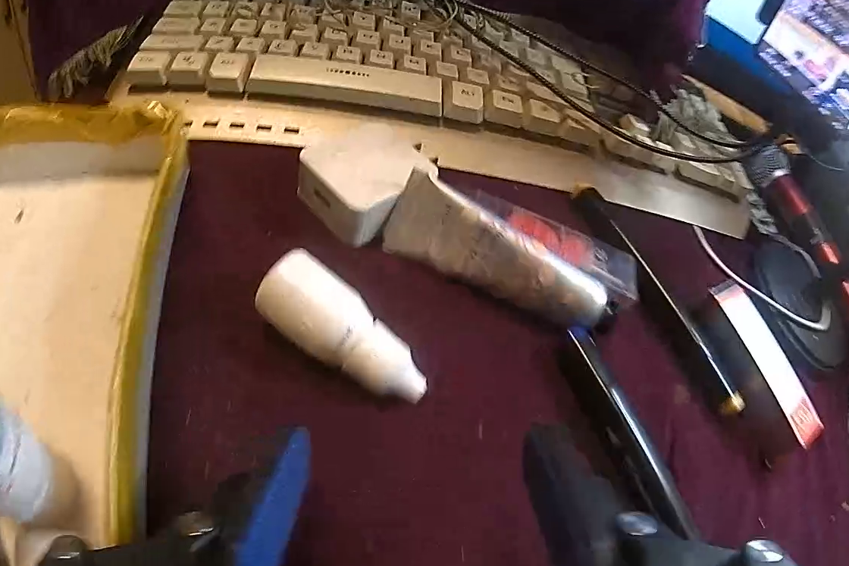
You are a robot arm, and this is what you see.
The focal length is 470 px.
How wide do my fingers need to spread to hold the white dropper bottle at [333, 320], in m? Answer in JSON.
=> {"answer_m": 0.024}
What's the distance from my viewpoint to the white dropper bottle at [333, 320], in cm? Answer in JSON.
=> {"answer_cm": 14.7}
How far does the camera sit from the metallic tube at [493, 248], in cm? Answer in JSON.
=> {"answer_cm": 18.2}
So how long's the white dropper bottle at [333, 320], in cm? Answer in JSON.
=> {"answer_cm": 6.7}
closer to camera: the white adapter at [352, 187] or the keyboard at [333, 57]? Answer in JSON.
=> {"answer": "white adapter"}
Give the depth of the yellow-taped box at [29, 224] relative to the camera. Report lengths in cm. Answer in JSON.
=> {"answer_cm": 15.6}
